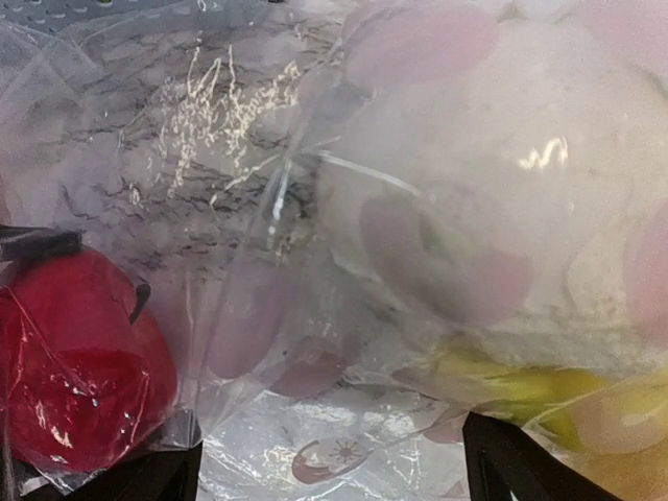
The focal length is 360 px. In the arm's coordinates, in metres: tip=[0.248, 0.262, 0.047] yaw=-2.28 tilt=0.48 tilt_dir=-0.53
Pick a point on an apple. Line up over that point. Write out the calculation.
Apple: pixel (74, 354)
Where the gripper would land: (341, 382)
Error right in the image ≈ -0.063 m
Error up in the image ≈ 0.025 m
Image right, in the arm's axes = (cos(yaw), sin(yaw)) = (cos(-2.28), sin(-2.28)) = (-0.651, -0.759)
Image up, in the arm's axes = (-sin(yaw), cos(yaw)) = (0.759, -0.651)
Move = error right · image right + error up · image up = -0.063 · (-0.651, -0.759) + 0.025 · (0.759, -0.651) = (0.060, 0.032) m
New position = tip + move = (0.248, 0.262) + (0.060, 0.032) = (0.308, 0.294) m
Length of the move = √(0.060² + 0.032²) = 0.068 m
Already lined up (within 0.02 m)? 0.068 ≥ 0.02, so no
